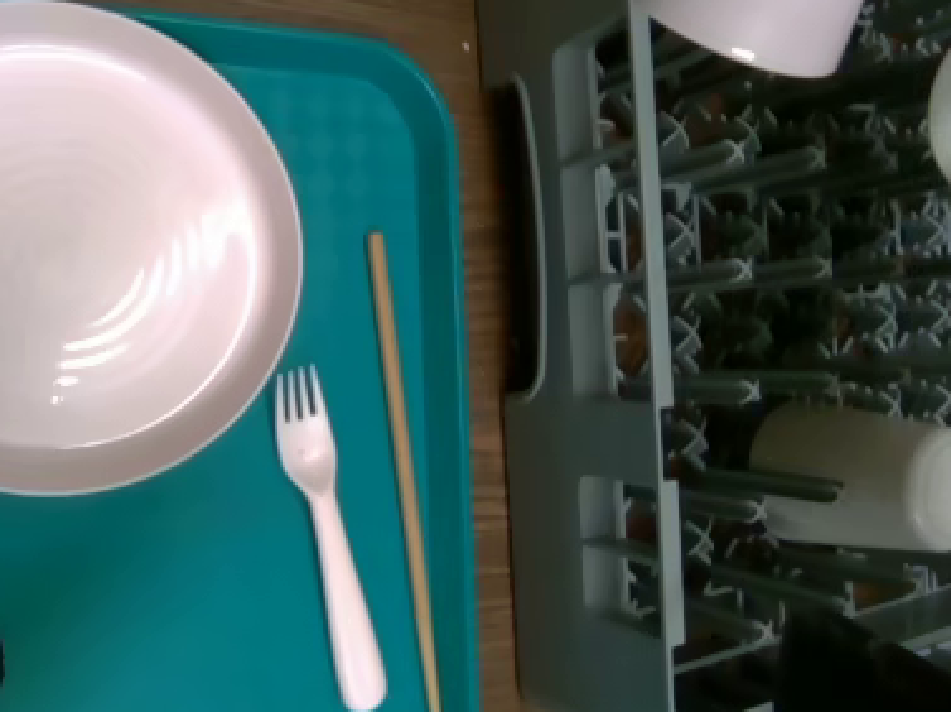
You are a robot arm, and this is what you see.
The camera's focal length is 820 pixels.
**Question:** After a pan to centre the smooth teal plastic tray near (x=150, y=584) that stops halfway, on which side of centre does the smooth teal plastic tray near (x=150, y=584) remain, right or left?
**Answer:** left

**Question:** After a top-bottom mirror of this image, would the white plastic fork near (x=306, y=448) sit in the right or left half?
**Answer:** left

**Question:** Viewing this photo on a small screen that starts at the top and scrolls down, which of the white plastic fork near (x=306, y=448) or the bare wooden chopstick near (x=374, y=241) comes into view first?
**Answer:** the bare wooden chopstick

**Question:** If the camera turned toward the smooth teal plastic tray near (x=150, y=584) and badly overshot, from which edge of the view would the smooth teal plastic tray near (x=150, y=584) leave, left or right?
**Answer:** right

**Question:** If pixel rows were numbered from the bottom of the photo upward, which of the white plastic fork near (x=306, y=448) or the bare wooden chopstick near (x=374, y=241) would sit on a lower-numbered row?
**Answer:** the white plastic fork

